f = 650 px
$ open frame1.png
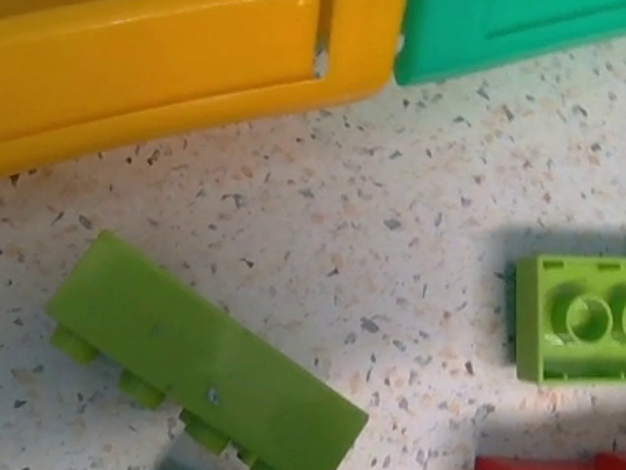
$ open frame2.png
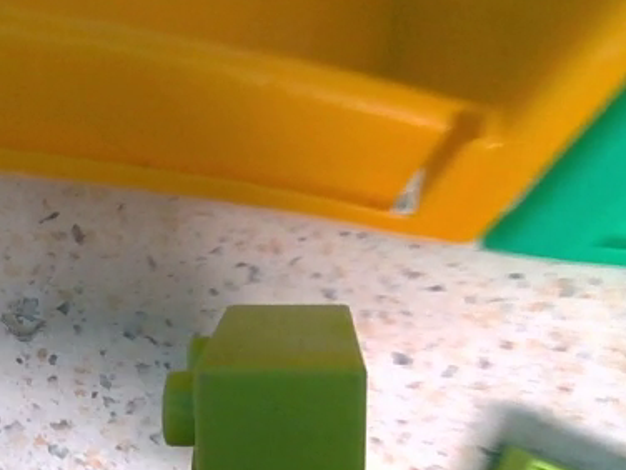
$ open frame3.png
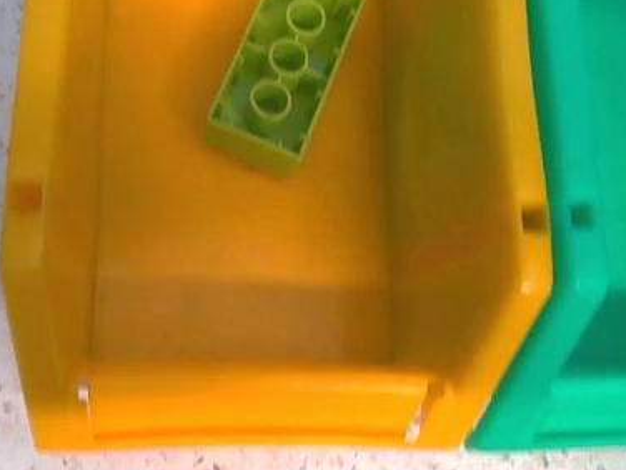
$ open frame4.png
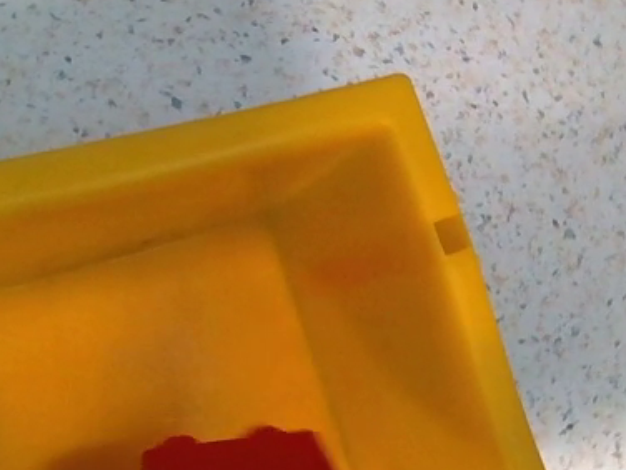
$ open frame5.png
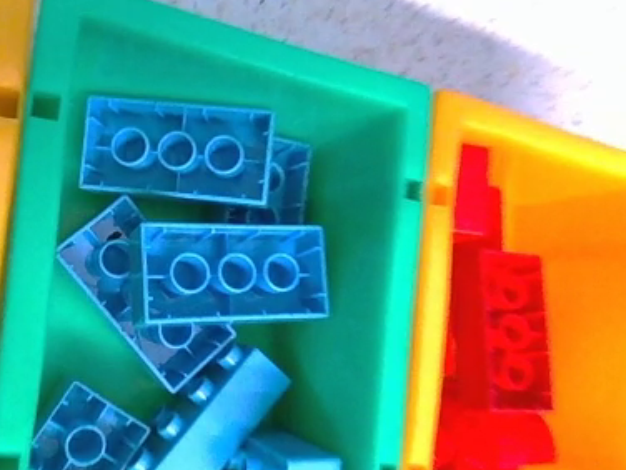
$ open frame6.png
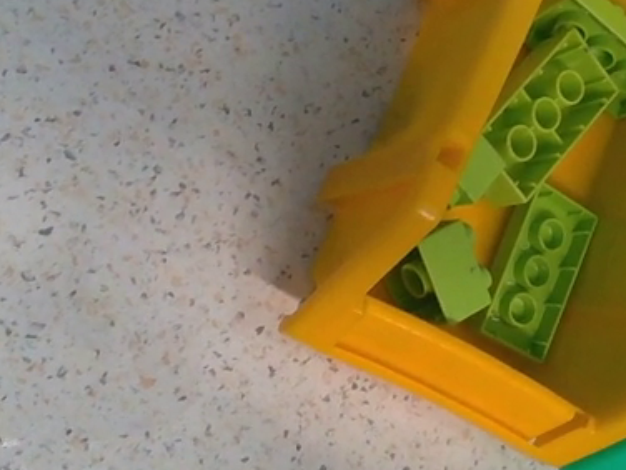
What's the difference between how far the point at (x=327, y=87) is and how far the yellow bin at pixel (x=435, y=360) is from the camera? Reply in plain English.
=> Looks like 3.7 centimeters.
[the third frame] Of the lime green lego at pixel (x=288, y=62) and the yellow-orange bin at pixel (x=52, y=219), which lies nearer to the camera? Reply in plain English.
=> The yellow-orange bin, I think.
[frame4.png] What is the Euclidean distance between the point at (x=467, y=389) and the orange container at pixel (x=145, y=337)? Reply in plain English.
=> About 9.1 centimeters.
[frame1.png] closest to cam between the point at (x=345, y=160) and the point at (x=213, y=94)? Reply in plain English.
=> The nearer one is the point at (x=213, y=94).
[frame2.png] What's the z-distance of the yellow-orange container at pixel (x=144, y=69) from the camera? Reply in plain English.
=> Somewhere near 8.6 centimeters.
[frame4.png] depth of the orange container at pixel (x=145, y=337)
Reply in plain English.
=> 17.8 centimeters.
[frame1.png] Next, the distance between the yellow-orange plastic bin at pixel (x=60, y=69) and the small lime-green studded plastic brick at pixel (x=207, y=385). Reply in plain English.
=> roughly 6.2 centimeters
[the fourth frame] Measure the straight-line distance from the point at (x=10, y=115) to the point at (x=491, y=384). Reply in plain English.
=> 14.5 centimeters or so.
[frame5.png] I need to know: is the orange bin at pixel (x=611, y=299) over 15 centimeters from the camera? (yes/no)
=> yes
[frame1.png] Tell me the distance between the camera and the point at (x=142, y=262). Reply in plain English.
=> Roughly 11.9 centimeters from the viewpoint.
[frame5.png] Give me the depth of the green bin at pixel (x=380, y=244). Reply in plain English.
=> I'd estimate 21.0 centimeters.
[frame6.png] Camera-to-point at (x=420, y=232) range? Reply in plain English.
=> Close to 16.9 centimeters.
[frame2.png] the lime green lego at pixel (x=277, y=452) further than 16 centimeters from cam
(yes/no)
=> no
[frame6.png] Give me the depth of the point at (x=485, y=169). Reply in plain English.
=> 22.6 centimeters or so.
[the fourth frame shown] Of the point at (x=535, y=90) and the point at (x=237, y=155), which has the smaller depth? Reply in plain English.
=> The point at (x=237, y=155), I think.
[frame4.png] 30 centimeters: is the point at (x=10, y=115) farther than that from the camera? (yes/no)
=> no
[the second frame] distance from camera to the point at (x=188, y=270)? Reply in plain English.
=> That's 13.2 centimeters.
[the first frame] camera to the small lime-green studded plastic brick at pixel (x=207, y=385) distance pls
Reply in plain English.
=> About 12.0 centimeters from the camera.
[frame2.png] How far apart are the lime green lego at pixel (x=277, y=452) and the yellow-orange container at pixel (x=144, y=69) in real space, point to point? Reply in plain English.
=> It comes to 5.2 centimeters.
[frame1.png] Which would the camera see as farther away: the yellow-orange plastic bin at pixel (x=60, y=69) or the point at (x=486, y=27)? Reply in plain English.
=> It would be the point at (x=486, y=27).
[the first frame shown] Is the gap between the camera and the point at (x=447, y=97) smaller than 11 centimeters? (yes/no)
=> no
